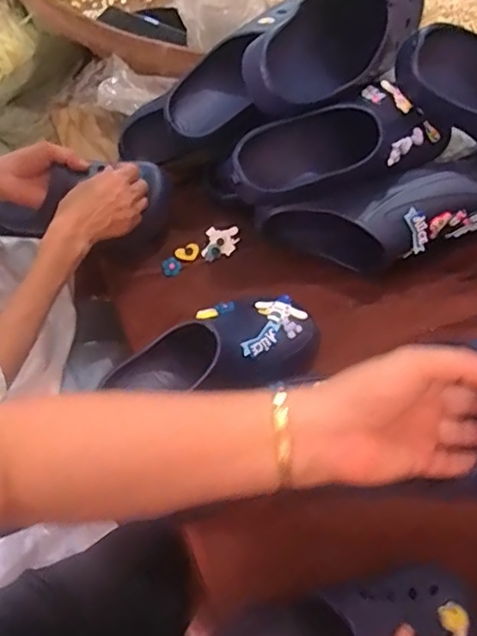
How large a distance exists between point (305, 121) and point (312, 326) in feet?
0.759

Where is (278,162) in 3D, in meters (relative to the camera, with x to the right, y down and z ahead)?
(0.046, -0.180, 0.660)

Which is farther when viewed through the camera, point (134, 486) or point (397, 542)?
point (397, 542)

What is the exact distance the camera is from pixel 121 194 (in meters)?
0.627

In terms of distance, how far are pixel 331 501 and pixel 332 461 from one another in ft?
0.779

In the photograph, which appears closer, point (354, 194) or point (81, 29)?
point (354, 194)

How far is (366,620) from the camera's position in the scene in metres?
0.458

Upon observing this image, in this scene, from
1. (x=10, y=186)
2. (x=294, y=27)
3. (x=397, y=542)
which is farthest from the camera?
(x=10, y=186)

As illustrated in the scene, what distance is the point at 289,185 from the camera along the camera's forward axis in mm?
665

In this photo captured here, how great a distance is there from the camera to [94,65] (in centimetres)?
95.0

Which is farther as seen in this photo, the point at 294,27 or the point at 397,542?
the point at 294,27

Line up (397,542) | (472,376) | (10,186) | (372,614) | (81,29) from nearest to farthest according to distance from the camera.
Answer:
(472,376)
(372,614)
(397,542)
(10,186)
(81,29)

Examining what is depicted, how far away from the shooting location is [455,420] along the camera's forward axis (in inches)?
14.69

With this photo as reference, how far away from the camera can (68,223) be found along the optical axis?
59.4 cm

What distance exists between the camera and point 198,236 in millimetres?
782

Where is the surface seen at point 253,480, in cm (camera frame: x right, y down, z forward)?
(0.9, 9.7, 32.9)

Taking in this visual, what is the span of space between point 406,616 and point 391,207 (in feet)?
1.457

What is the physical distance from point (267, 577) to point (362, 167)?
1.463 feet

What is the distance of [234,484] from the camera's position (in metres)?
0.330

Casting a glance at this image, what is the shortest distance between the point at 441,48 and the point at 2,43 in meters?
1.430

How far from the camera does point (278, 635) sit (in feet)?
1.559

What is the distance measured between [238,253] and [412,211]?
226 millimetres

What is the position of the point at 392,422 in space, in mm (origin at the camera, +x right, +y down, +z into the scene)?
(88, 61, 327)
